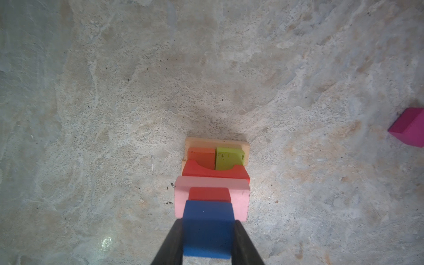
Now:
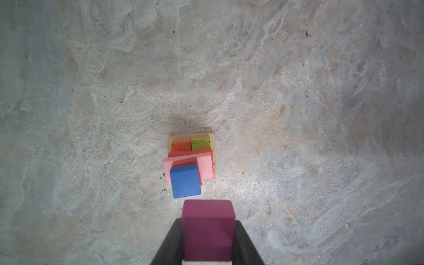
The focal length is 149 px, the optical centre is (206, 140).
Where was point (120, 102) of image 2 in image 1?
[127, 79]
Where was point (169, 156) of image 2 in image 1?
[185, 171]
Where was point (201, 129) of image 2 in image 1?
[231, 135]
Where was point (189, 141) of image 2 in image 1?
[214, 151]
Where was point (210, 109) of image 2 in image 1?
[249, 110]
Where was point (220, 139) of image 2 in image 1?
[255, 153]
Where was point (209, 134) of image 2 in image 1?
[242, 145]
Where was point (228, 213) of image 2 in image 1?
moved
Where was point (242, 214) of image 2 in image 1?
[263, 251]
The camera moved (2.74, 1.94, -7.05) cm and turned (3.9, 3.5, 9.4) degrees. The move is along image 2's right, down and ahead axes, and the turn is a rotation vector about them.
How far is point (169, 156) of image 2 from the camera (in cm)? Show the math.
Match in image 1: (185, 171)
Lens distortion: small
With the camera's turn undone = (185, 171) rotated by (-3.9, -3.5, -9.4) degrees = (182, 186)
Shift in y = 186 - 156 = 30 px
Pixels from centre = 186 - 140 = 46 px
Depth = (focal length × move down - pixels from centre × move ahead) / shift = (149 × 1.94 - 46 × (-7.05)) / 30 = (289.06 - (-324.3)) / 30 = 613.36 / 30 = 20.4 cm
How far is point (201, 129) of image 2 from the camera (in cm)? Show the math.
Match in image 1: (231, 135)
Lens distortion: small
With the camera's turn undone = (231, 135) rotated by (-3.9, -3.5, -9.4) degrees = (221, 142)
Shift in x = 221 - 201 = 20 px
Pixels from centre = 221 - 206 = 15 px
Depth = (focal length × move right - pixels from centre × move ahead) / shift = (149 × 2.74 - 15 × (-7.05)) / 20 = (408.26 - (-105.75)) / 20 = 514.01 / 20 = 25.7 cm
